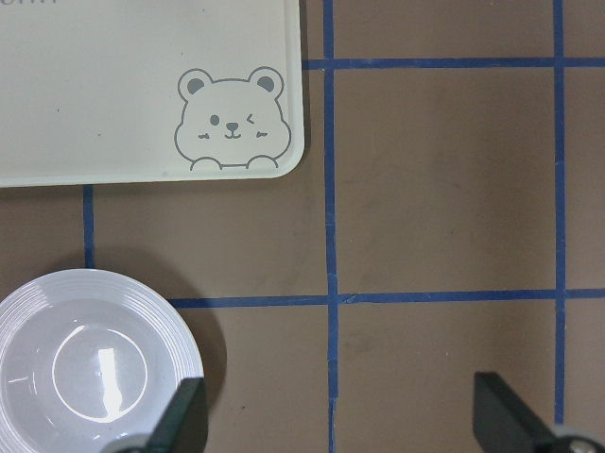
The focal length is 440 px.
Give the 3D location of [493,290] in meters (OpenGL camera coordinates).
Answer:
(0.193, -0.069, -0.453)

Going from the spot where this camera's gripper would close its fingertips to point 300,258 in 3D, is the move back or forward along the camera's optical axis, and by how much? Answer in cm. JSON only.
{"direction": "forward", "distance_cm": 28.7}

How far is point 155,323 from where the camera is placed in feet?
1.38

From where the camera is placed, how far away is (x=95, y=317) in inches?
16.89

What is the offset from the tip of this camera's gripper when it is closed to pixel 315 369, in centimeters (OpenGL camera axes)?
(-0.4, -9.1, -29.1)

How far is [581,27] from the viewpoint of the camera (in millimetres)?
444

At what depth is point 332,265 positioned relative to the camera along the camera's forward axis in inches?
17.61

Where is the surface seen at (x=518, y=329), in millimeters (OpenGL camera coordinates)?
(219, -111, -455)

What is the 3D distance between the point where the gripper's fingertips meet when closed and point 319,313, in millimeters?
291

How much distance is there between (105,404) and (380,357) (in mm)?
284

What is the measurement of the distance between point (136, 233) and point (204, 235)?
6.8 centimetres

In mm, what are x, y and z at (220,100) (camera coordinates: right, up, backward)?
(-87, 123, -436)

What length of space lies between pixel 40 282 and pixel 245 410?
23.5 centimetres

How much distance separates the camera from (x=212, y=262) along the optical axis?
44.4cm

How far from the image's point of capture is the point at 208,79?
434 mm

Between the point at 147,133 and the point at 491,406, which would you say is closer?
the point at 491,406

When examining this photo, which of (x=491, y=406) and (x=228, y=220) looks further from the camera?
(x=228, y=220)

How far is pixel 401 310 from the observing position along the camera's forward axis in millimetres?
451

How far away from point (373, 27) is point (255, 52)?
0.12m

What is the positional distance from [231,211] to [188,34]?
0.593ft

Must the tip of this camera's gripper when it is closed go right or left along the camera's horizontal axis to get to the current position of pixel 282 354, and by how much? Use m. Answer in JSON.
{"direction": "left", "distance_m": 0.038}

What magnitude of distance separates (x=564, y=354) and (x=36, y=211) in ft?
1.85

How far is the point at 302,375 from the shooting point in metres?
0.45

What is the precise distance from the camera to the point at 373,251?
1.470ft
